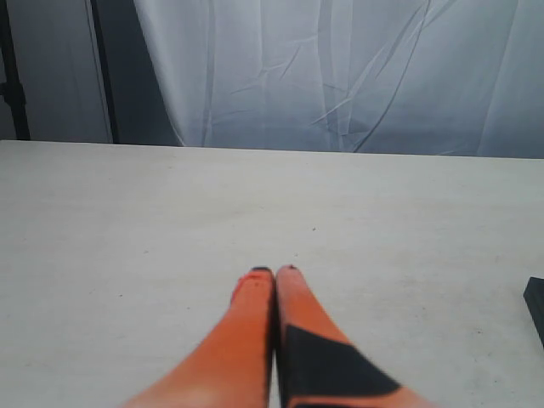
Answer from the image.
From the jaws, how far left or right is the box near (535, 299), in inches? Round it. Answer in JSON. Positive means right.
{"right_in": 9}
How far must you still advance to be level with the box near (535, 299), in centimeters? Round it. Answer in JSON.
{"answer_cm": 22}
